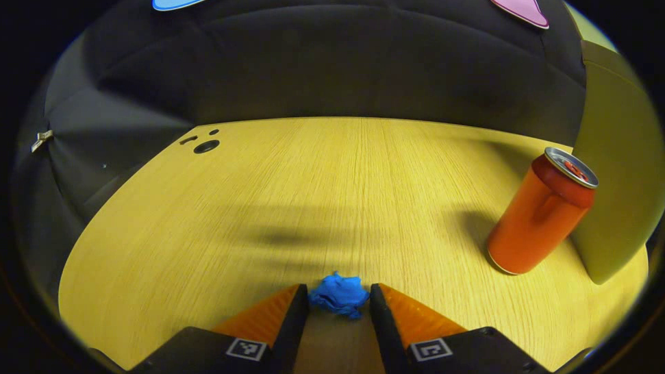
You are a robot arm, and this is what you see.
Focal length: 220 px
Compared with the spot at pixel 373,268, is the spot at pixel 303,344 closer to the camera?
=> yes
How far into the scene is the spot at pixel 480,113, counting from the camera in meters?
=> roughly 0.343 meters
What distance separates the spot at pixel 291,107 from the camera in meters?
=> roughly 0.397 meters
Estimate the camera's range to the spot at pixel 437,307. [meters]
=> roughly 0.127 meters
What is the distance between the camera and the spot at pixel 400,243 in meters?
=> roughly 0.181 meters
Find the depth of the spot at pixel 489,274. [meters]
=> roughly 0.142 meters
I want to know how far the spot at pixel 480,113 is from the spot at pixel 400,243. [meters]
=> roughly 0.363 meters
